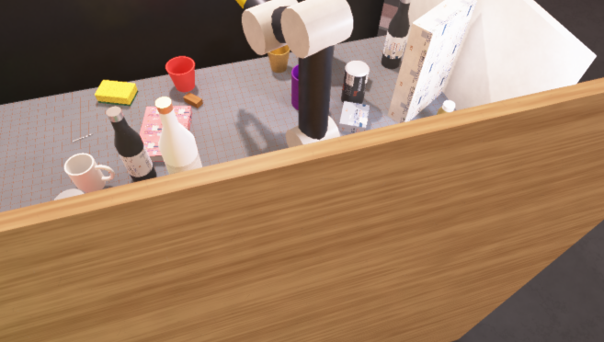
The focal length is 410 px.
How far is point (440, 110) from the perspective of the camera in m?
1.120

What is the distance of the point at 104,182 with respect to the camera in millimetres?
1028

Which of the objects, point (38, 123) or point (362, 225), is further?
point (38, 123)

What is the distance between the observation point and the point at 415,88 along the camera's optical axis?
3.515ft

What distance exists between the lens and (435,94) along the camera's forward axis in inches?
48.21

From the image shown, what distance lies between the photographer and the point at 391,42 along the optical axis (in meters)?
1.259

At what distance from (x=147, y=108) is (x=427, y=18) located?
2.518 ft

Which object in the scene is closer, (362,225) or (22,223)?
(22,223)

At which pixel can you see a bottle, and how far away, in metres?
[131,147], 0.923 metres

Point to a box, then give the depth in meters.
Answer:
[354, 118], 1.153 meters

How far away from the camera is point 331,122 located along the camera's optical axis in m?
0.975

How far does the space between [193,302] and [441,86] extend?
97.0cm

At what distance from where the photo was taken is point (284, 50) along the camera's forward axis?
129.5cm

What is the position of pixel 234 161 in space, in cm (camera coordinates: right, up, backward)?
(-6.2, 0.9, -38.5)

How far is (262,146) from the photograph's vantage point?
1.122 metres

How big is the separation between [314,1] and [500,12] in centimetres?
50.5

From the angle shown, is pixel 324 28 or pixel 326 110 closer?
pixel 324 28

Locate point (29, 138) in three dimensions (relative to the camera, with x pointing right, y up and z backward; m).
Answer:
(-0.741, 0.089, -1.119)

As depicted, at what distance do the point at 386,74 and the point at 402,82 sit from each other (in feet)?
0.776
